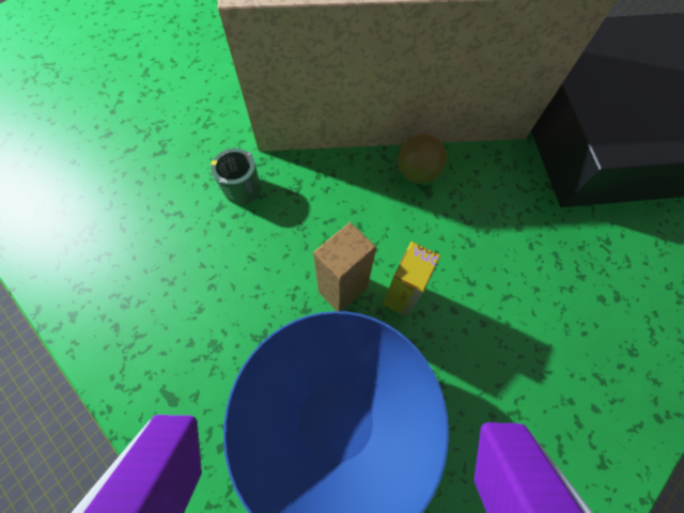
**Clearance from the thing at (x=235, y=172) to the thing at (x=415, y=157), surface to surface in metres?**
around 0.116 metres

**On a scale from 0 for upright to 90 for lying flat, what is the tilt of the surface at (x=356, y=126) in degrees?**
around 0°

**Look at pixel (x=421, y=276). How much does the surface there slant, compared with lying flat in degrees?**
around 0°

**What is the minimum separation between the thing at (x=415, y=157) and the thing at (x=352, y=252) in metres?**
around 0.090 metres

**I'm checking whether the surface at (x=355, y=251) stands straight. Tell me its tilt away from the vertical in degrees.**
around 90°

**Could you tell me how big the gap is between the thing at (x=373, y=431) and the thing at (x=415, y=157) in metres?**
around 0.134 metres

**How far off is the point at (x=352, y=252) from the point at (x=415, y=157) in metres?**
around 0.120 metres

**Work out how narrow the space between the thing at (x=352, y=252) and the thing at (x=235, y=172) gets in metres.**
around 0.096 metres

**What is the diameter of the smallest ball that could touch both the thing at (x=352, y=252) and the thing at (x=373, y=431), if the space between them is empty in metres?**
around 0.012 metres

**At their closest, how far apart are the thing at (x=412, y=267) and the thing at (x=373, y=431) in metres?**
around 0.025 metres

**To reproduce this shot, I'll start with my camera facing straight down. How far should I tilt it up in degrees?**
around 24°

